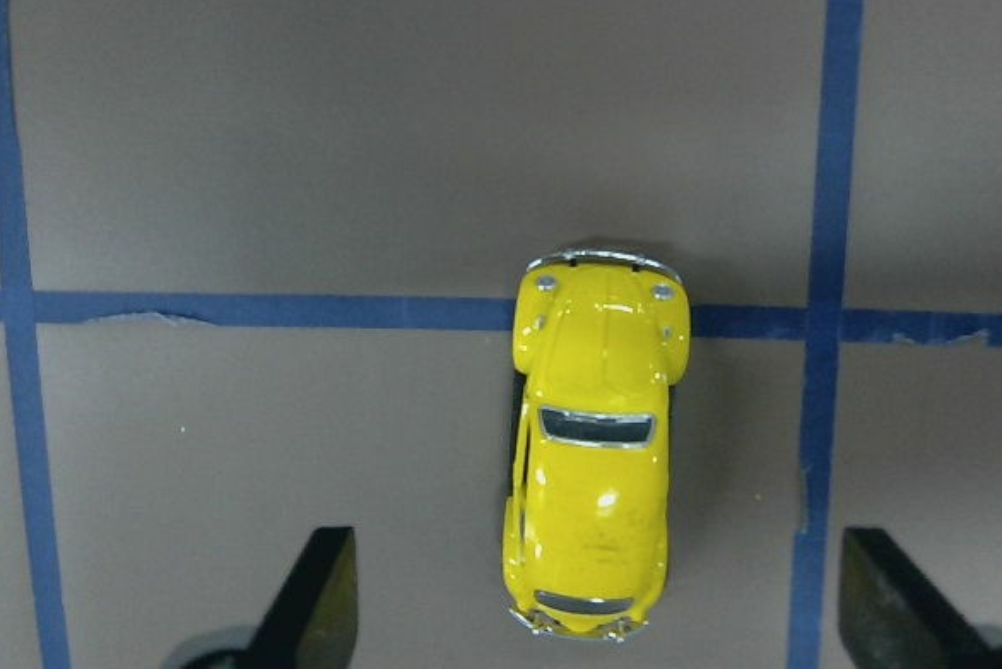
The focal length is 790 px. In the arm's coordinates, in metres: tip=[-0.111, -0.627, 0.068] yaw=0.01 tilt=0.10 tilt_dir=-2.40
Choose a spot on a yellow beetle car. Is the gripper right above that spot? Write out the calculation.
Yellow beetle car: at (601, 339)
Where the gripper would land: (592, 473)
Gap right in the image ≈ 0.002 m
Gap up in the image ≈ 0.032 m
Image right, in the arm's axes = (cos(yaw), sin(yaw)) = (cos(0.01), sin(0.01)) = (1.000, 0.010)
Image up, in the arm's axes = (-sin(yaw), cos(yaw)) = (-0.010, 1.000)
Move = gap right · image right + gap up · image up = 0.002 · (1.000, 0.010) + 0.032 · (-0.010, 1.000) = (0.002, 0.032) m
Goal = tip + move = (-0.111, -0.627) + (0.002, 0.032) = (-0.109, -0.595) m
Distance to move = √(0.002² + 0.032²) = 0.032 m
Lined up (within 0.02 m)? 0.032 ≥ 0.02, so no
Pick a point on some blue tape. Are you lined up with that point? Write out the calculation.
Blue tape: at (4, 148)
Where the gripper would land: (592, 473)
Gap right in the image ≈ -0.167 m
Gap up in the image ≈ 0.079 m
Image right, in the arm's axes = (cos(yaw), sin(yaw)) = (cos(0.01), sin(0.01)) = (1.000, 0.010)
Image up, in the arm's axes = (-sin(yaw), cos(yaw)) = (-0.010, 1.000)
Move = gap right · image right + gap up · image up = -0.167 · (1.000, 0.010) + 0.079 · (-0.010, 1.000) = (-0.168, 0.077) m
Goal = tip + move = (-0.111, -0.627) + (-0.168, 0.077) = (-0.279, -0.550) m
Distance to move = √((-0.168)² + 0.077²) = 0.185 m
Lined up (within 0.02 m)? 0.185 ≥ 0.02, so no
